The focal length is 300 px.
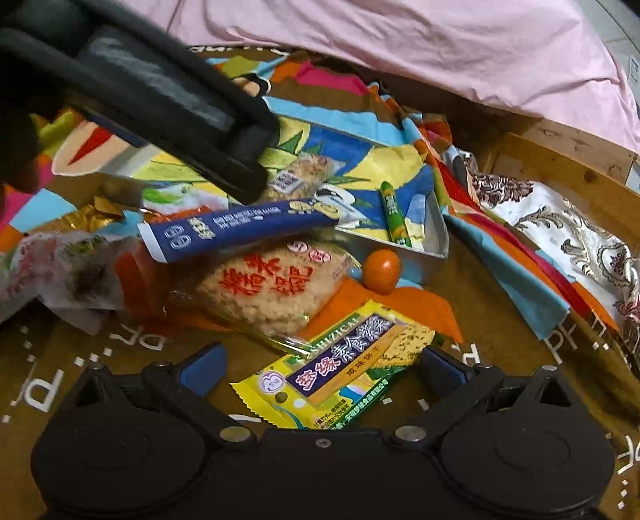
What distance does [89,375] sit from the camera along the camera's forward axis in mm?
67

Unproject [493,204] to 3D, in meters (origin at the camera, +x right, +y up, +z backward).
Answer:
(0.268, 0.112, -0.407)

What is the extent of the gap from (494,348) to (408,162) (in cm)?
31.9

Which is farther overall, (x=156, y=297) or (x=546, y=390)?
(x=156, y=297)

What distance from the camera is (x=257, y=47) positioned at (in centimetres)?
51.6

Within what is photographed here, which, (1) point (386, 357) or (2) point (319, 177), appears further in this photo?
(2) point (319, 177)

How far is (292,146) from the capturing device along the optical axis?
40.7cm

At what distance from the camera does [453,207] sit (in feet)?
1.088

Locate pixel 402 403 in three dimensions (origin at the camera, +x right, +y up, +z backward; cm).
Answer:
(3.8, -6.2, -13.1)

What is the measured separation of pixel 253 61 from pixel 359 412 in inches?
24.92

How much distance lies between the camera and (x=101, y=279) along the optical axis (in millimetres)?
145

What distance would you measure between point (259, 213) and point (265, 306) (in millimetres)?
71

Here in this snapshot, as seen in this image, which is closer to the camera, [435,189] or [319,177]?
[319,177]

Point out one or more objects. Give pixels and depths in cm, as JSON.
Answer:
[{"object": "brown blanket", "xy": [500, 320], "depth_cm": 20.4}, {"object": "yellow snack pack", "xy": [340, 372], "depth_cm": 14.2}]

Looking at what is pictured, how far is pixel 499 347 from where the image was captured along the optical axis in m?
0.181

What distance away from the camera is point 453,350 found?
0.173 meters

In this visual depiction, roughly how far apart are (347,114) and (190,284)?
1.427 feet

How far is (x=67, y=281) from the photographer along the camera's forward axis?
128 millimetres
